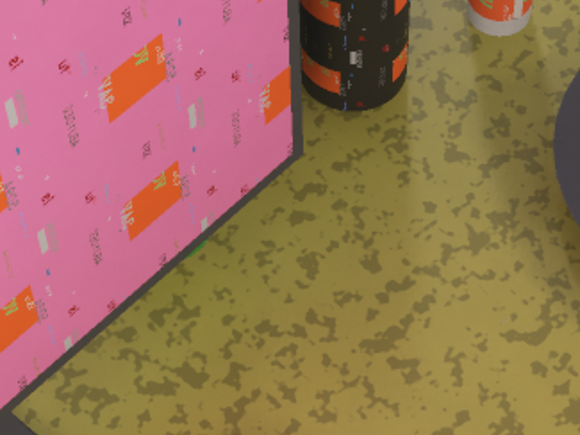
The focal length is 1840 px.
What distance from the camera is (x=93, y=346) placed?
1.077m

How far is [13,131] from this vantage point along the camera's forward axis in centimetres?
80.8

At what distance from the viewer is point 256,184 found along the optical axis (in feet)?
3.346

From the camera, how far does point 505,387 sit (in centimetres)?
105.4

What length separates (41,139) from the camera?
829 millimetres
